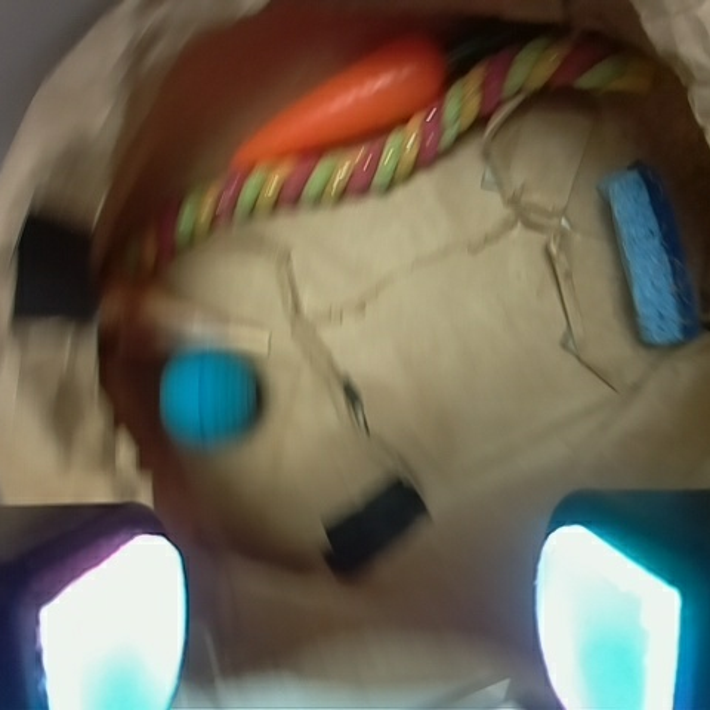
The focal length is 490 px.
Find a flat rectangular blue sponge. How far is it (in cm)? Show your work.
Pixel: (647, 253)
Opposite edges: (628, 167), (676, 344)
Size in the image = sqrt((676 - 628)**2 + (344 - 167)**2) = 183 px
True size ~ 6.8 cm
Depth = focal length * true size / size in the image = 490 * 6.8 / 183 = 18.2 cm
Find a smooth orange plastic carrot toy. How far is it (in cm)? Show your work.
Pixel: (343, 96)
Opposite edges: (237, 168), (442, 55)
Size in the image = sqrt((442 - 237)**2 + (168 - 55)**2) = 234 px
True size ~ 9.2 cm
Depth = focal length * true size / size in the image = 490 * 9.2 / 234 = 19.3 cm
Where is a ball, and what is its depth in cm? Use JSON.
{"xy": [209, 397], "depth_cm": 19.0}
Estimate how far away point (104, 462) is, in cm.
14.8
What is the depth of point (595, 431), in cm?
19.9
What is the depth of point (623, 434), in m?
0.196
